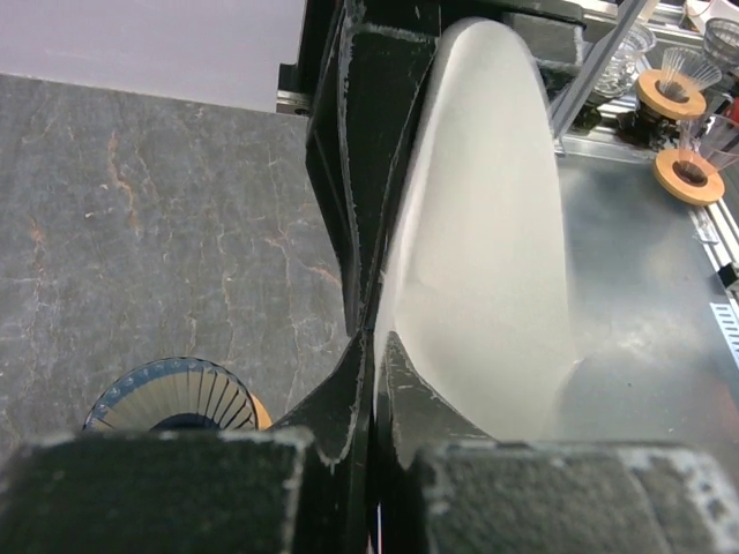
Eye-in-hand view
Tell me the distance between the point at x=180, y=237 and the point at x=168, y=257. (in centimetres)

3.2 cm

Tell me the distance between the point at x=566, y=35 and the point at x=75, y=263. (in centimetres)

57.6 cm

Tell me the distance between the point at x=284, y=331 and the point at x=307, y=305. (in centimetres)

4.3 cm

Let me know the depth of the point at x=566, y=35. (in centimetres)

11.9 cm

